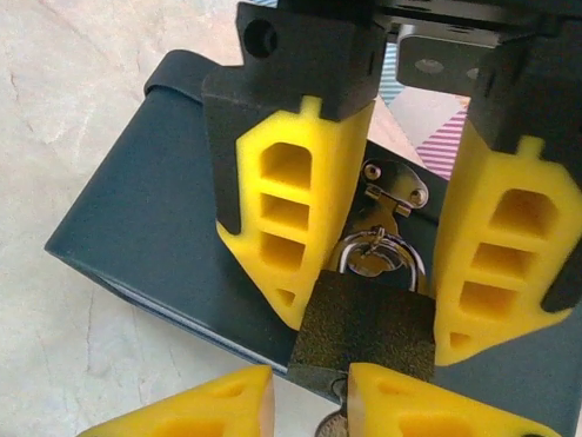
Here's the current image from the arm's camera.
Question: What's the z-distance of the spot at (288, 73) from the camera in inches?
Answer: Looking through the camera, the spot at (288, 73) is about 3.0 in away.

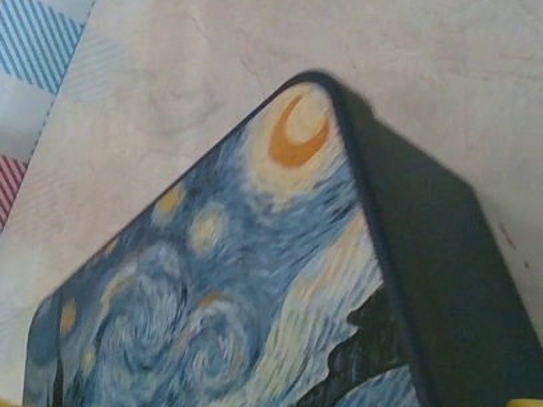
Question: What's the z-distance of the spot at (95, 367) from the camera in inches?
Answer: Looking through the camera, the spot at (95, 367) is about 6.6 in away.

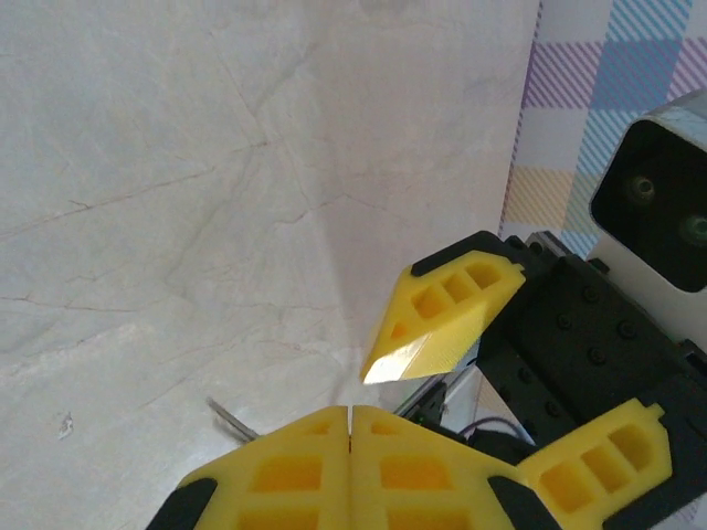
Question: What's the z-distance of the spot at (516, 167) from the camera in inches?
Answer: Looking through the camera, the spot at (516, 167) is about 26.8 in away.

